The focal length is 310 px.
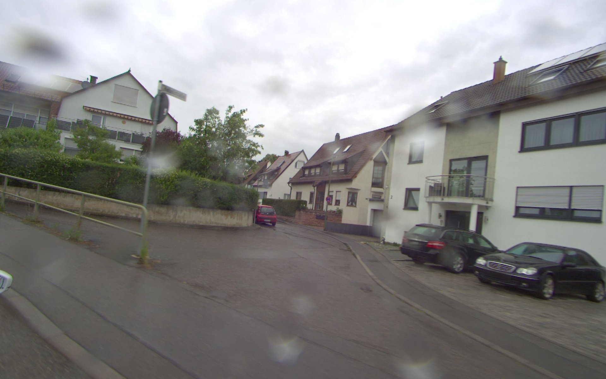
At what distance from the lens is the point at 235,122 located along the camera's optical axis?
18.7m

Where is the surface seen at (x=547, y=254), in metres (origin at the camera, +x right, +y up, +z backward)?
(7.98, -1.78, -10.22)

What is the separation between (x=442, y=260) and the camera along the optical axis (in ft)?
33.0

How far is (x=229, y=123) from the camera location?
59.7 ft

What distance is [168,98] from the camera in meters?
6.18

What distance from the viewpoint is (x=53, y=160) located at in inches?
456

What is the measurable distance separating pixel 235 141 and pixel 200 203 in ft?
17.3

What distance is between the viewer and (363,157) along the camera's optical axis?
30.4 meters

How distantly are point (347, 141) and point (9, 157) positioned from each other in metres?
31.0

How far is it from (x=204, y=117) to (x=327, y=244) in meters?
10.3

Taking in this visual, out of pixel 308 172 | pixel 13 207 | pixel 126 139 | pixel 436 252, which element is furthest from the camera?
pixel 308 172

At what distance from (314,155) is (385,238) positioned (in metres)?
25.6

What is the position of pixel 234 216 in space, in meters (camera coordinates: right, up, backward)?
(-3.80, -0.96, -17.02)

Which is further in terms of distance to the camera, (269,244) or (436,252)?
(269,244)

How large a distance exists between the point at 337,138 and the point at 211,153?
2520cm

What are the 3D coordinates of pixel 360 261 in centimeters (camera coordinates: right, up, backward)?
(206, -225, -1146)

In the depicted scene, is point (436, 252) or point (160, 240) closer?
point (160, 240)

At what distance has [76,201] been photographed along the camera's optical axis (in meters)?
12.0

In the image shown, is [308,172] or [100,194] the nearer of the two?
[100,194]

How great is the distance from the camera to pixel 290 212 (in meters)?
30.9

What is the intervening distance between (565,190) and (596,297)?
4.68 meters

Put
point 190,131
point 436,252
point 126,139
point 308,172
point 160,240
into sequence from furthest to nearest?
point 308,172 > point 126,139 > point 190,131 > point 436,252 > point 160,240

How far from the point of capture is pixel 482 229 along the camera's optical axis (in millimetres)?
14730
